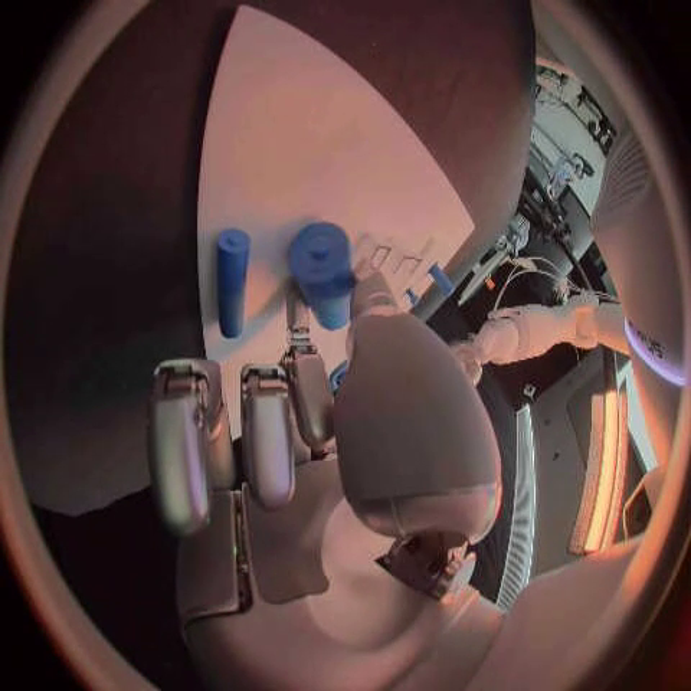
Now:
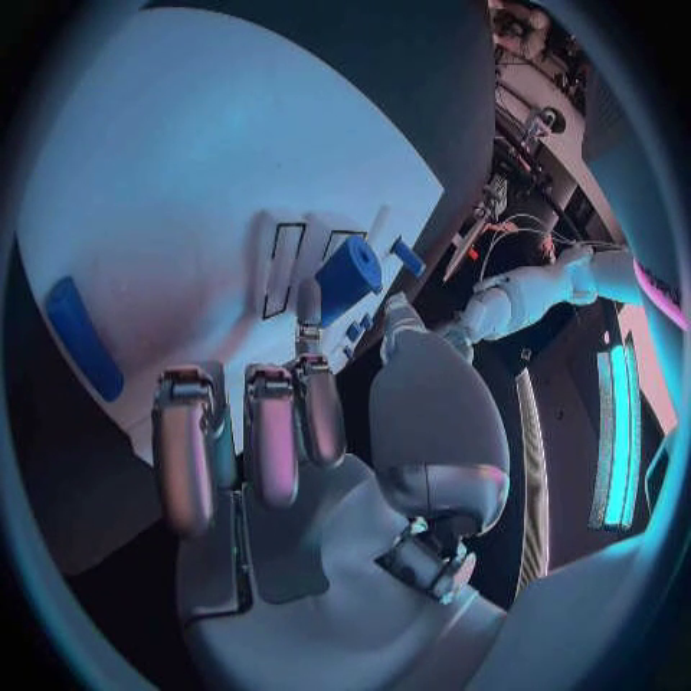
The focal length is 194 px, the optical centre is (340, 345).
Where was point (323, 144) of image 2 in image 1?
[411, 194]
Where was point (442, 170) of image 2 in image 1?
[476, 213]
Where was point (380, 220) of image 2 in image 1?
[427, 247]
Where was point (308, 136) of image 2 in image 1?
[406, 187]
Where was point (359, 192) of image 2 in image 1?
[421, 226]
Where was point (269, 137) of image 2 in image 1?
[387, 184]
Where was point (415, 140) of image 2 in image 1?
[462, 192]
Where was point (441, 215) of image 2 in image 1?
[468, 246]
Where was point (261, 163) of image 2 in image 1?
[378, 199]
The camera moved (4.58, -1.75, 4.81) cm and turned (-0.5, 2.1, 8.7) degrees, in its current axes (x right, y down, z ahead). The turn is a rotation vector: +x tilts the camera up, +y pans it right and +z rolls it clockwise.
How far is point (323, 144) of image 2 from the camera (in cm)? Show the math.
Match in image 1: (411, 194)
Lens distortion: too large to triangulate
Estimated depth ≈ 8.4 cm
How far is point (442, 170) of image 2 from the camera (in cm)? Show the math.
Match in image 1: (476, 213)
Lens distortion: too large to triangulate
Estimated depth ≈ 19.5 cm
